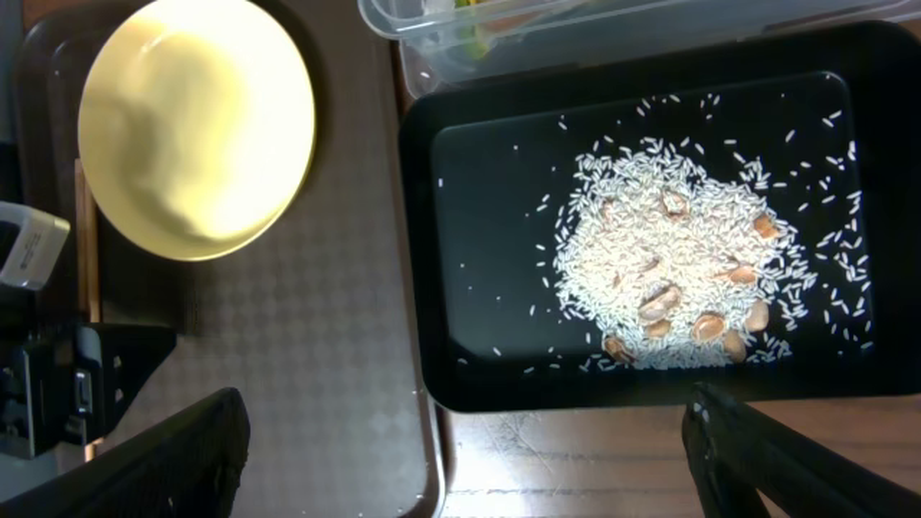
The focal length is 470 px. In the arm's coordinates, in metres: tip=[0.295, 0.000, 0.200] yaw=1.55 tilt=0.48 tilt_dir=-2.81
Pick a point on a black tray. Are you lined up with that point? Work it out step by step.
Black tray: pixel (471, 228)
Going straight down, the gripper lands at: (515, 318)
Offset right in the image ≈ -0.028 m
Offset up in the image ≈ 0.057 m
Image right, in the arm's axes = (cos(yaw), sin(yaw)) = (cos(1.55), sin(1.55)) = (0.021, 1.000)
Image up, in the arm's axes = (-sin(yaw), cos(yaw)) = (-1.000, 0.021)
Move = offset right · image right + offset up · image up = -0.028 · (0.021, 1.000) + 0.057 · (-1.000, 0.021) = (-0.058, -0.027) m
Target = tip + move = (0.295, 0.000) + (-0.058, -0.027) = (0.237, -0.027) m
Distance to move = √((-0.058)² + (-0.027)²) = 0.064 m
Lined up (within 0.02 m)? 0.064 ≥ 0.02, so no
